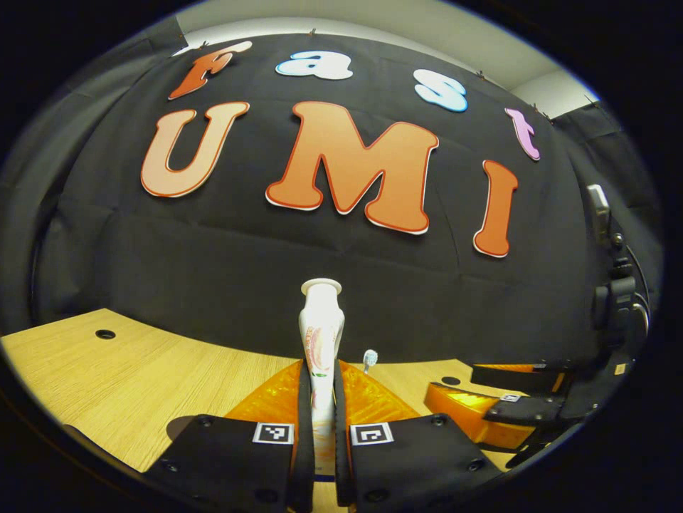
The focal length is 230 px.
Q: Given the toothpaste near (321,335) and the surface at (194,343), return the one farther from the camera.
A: I'd go with the surface at (194,343).
